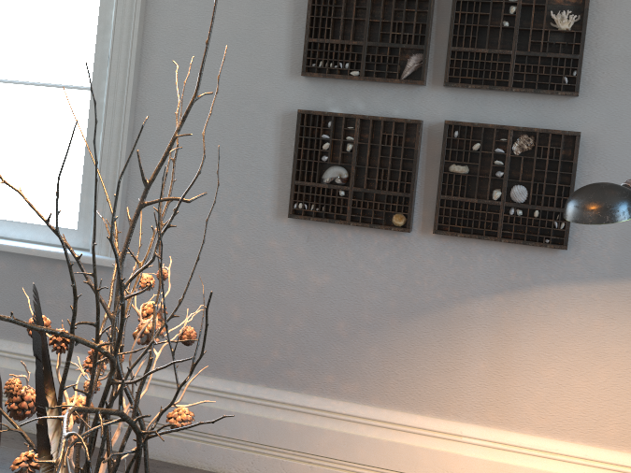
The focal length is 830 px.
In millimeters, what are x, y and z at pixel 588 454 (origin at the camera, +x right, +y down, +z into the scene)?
(955, 762, 2992)

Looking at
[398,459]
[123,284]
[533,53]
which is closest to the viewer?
[123,284]

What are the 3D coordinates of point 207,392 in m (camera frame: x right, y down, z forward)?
(-0.43, 0.61, 3.31)

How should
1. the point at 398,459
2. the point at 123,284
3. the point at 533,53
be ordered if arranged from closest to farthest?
the point at 123,284
the point at 533,53
the point at 398,459

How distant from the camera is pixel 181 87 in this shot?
3290 millimetres

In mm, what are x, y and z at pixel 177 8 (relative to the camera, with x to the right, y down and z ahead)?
(-558, -917, 3276)

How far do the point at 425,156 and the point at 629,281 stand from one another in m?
0.83

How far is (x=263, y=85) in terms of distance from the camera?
126 inches

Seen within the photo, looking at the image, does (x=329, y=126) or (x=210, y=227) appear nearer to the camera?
(x=329, y=126)

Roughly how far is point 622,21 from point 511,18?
374 millimetres

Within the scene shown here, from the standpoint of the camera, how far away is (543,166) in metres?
2.97

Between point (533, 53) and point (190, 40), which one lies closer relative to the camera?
point (533, 53)

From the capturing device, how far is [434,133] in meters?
3.07

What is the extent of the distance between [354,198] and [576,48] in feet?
3.13

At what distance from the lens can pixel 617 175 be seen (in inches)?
115

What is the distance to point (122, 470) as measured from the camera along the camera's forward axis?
10.5ft

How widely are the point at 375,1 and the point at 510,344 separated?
53.4 inches

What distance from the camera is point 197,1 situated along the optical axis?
325cm

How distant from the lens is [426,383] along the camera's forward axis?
3130 millimetres

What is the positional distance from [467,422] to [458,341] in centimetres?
30

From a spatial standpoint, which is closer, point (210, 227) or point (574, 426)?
point (574, 426)

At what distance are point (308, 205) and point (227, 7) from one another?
33.7 inches

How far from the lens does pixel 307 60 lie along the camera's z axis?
10.2 feet
